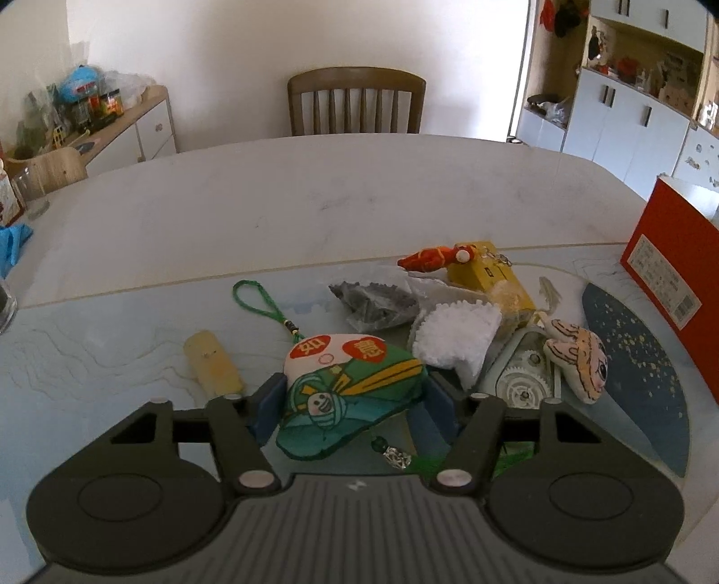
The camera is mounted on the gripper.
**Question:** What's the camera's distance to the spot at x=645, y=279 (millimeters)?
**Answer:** 246 millimeters

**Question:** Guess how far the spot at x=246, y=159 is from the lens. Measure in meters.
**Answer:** 0.401 meters

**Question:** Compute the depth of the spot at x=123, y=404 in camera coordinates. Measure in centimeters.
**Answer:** 16.4 centimeters

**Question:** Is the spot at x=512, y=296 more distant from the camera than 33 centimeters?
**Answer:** no

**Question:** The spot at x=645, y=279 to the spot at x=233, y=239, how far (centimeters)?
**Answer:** 40.3 centimeters

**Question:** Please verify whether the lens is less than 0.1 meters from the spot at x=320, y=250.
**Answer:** no

